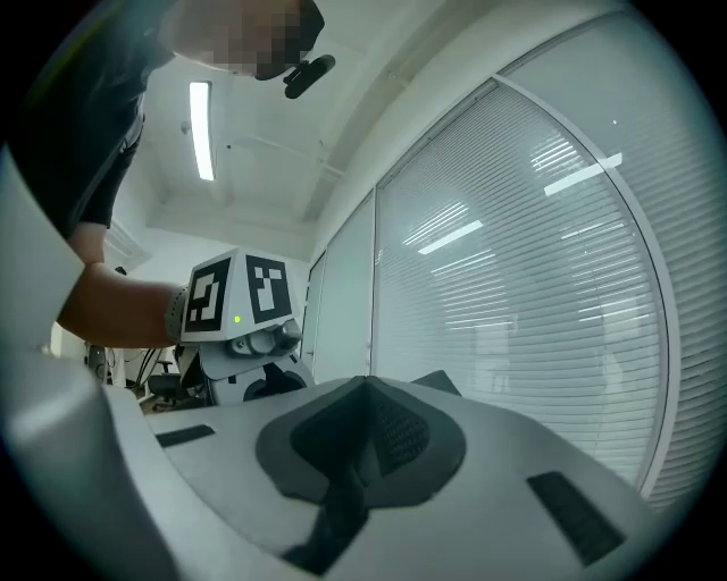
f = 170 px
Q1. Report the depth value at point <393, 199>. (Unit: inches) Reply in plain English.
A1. The camera is separated from point <393, 199> by 40.9 inches.

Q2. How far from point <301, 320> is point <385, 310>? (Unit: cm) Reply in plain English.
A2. Between point <385, 310> and point <301, 320>, the distance is 211.8 centimetres.

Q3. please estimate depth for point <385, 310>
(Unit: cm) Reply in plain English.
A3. The depth of point <385, 310> is 90.1 centimetres.

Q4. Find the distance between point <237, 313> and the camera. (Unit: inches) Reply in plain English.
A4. Point <237, 313> has a depth from the camera of 4.3 inches.

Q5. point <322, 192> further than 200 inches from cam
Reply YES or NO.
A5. NO

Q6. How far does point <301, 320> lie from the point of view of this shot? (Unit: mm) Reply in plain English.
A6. The depth of point <301, 320> is 2649 millimetres.

